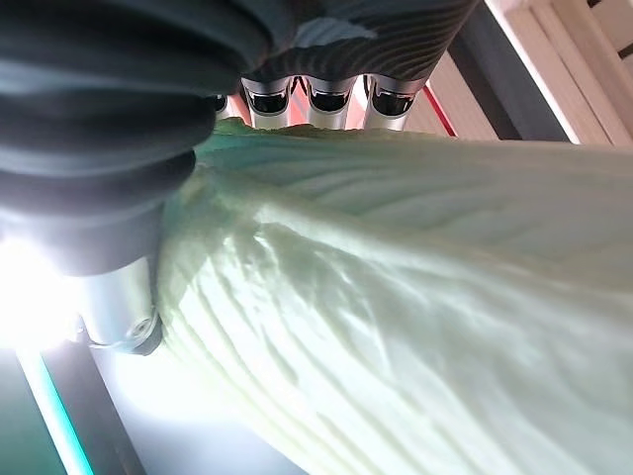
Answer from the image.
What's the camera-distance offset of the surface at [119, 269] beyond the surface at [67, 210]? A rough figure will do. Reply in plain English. In this image, the surface at [119, 269] is behind the surface at [67, 210] by roughly 20 mm.
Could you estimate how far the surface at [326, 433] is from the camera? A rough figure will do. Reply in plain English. The surface at [326, 433] lies at roughly 89 mm from the camera.
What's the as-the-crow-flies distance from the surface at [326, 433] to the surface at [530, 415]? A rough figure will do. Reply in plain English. Between the surface at [326, 433] and the surface at [530, 415], the distance is 51 mm.
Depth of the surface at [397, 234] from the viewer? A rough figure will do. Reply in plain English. The surface at [397, 234] lies at roughly 72 mm from the camera.
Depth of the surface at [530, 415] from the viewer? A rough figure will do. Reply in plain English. The estimated depth of the surface at [530, 415] from the camera is 61 mm.
